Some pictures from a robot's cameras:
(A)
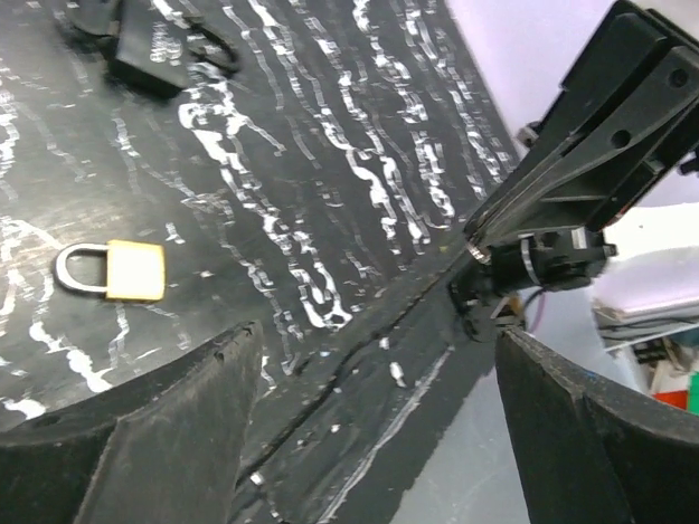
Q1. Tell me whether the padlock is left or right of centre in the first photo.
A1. left

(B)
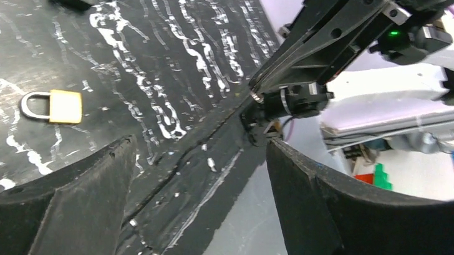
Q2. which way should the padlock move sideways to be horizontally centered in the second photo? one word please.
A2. right

